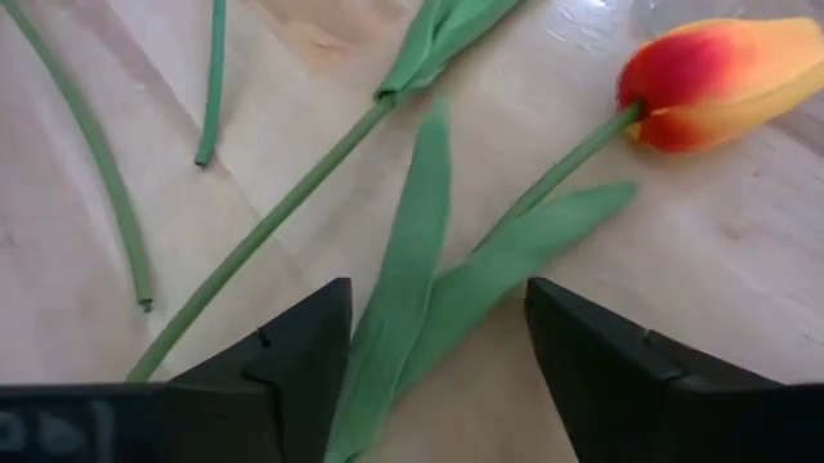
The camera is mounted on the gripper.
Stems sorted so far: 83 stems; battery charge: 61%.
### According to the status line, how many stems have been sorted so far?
A total of 83 stems have been sorted so far.

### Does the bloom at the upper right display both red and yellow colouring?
Yes, it does.

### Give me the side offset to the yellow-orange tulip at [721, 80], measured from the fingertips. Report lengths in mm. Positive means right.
60

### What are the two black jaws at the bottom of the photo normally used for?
Gripping and holding objects.

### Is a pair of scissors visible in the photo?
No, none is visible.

